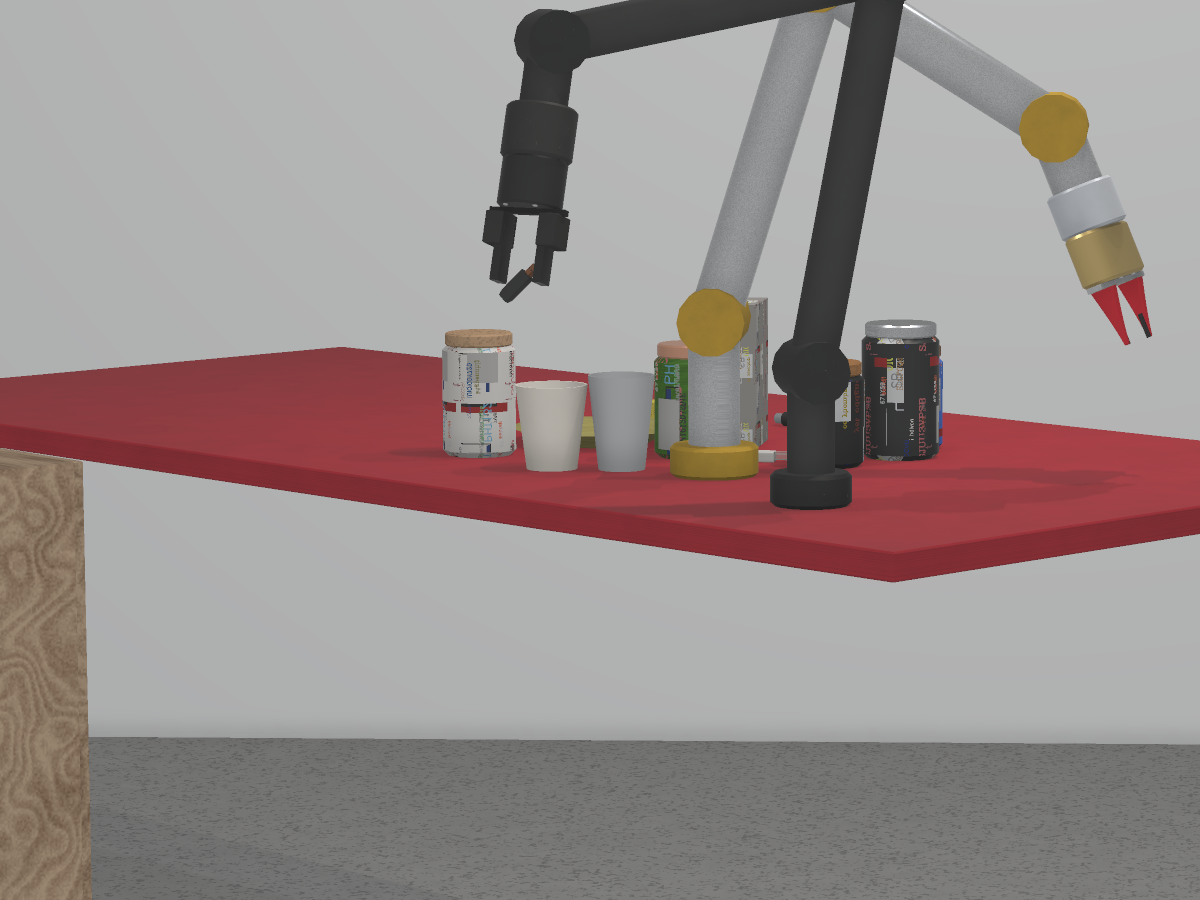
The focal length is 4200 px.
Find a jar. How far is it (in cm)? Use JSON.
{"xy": [479, 393], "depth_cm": 476.0}
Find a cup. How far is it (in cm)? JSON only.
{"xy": [621, 418], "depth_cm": 463.1}
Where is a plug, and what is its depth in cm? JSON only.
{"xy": [517, 284], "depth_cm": 427.0}
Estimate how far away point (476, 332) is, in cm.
478.8
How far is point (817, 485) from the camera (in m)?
4.328
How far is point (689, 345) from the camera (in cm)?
455.8
